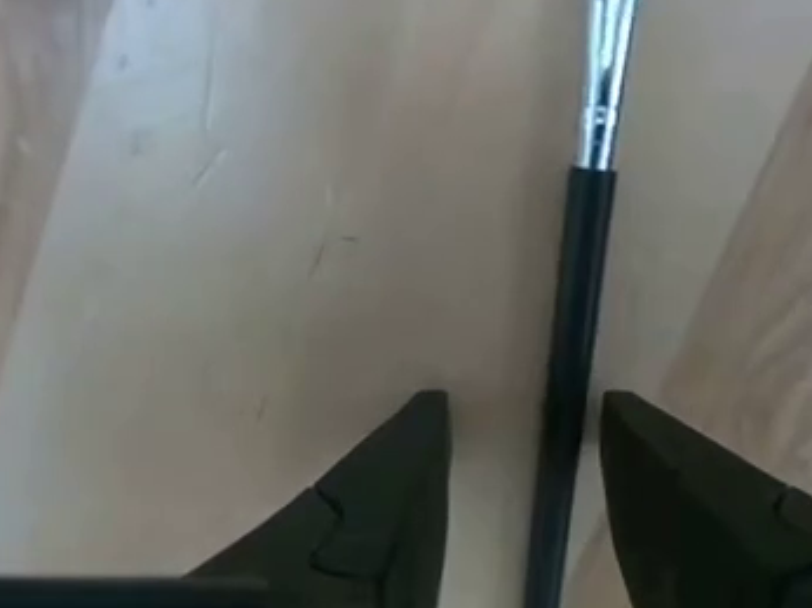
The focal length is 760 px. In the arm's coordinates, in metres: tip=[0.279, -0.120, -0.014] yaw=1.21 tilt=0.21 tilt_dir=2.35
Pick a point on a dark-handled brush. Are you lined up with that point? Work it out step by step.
Dark-handled brush: pixel (578, 266)
Going straight down, the gripper lands at: (529, 427)
Gap right in the image ~ 0.006 m
Gap up in the image ~ 0.024 m
Image right, in the arm's axes = (cos(yaw), sin(yaw)) = (cos(1.21), sin(1.21)) = (0.353, 0.936)
Image up, in the arm's axes = (-sin(yaw), cos(yaw)) = (-0.936, 0.353)
Move = gap right * image right + gap up * image up = 0.006 * (0.353, 0.936) + 0.024 * (-0.936, 0.353) = (-0.020, 0.014) m
New position = tip + move = (0.279, -0.120) + (-0.020, 0.014) = (0.259, -0.106) m
Length of the move = sqrt((-0.020)**2 + 0.014**2) = 0.024 m
Lined up (within 0.02 m)? 0.024 >= 0.02, so no
